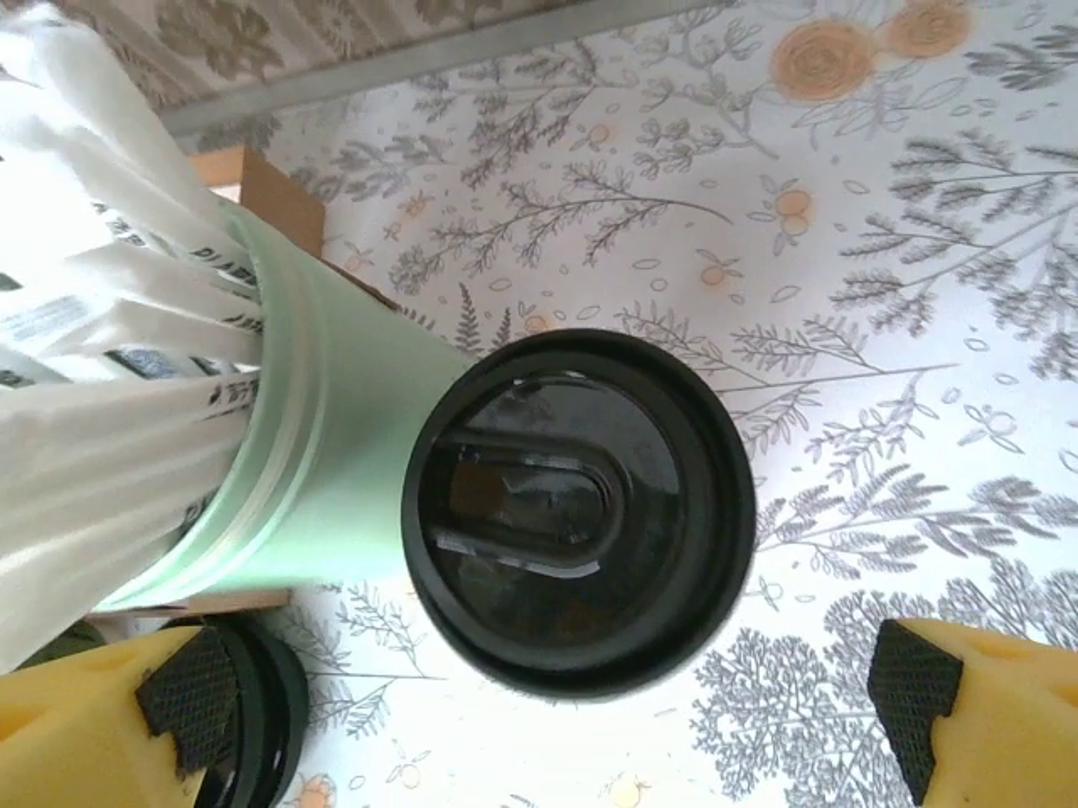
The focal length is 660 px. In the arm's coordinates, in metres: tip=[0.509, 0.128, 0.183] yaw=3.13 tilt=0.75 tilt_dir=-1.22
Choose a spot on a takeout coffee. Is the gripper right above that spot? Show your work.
Takeout coffee: at (581, 514)
Going straight down, the gripper lands at: (623, 627)
Offset right in the picture ≈ -0.008 m
Offset up in the picture ≈ 0.024 m
Picture right, in the arm's axes = (cos(yaw), sin(yaw)) = (cos(3.13), sin(3.13)) = (-1.000, 0.012)
Picture up, in the arm's axes = (-sin(yaw), cos(yaw)) = (-0.012, -1.000)
Move = offset right × picture right + offset up × picture up = -0.008 × (-1.000, 0.012) + 0.024 × (-0.012, -1.000) = (0.008, -0.024) m
Target = tip + move = (0.509, 0.128) + (0.008, -0.024) = (0.517, 0.104) m
Length of the move = √(0.008² + (-0.024)²) = 0.025 m
Lined up (within 0.02 m)? 0.025 ≥ 0.02, so no
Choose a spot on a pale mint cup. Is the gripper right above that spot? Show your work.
Pale mint cup: at (320, 489)
Going straight down, the gripper lands at: (623, 627)
Offset right in the picture ≈ -0.071 m
Offset up in the picture ≈ 0.032 m
Picture right, in the arm's axes = (cos(yaw), sin(yaw)) = (cos(3.13), sin(3.13)) = (-1.000, 0.012)
Picture up, in the arm's axes = (-sin(yaw), cos(yaw)) = (-0.012, -1.000)
Move = offset right × picture right + offset up × picture up = -0.071 × (-1.000, 0.012) + 0.032 × (-0.012, -1.000) = (0.071, -0.033) m
Target = tip + move = (0.509, 0.128) + (0.071, -0.033) = (0.580, 0.095) m
Length of the move = √(0.071² + (-0.033)²) = 0.078 m
Lined up (within 0.02 m)? 0.078 ≥ 0.02, so no
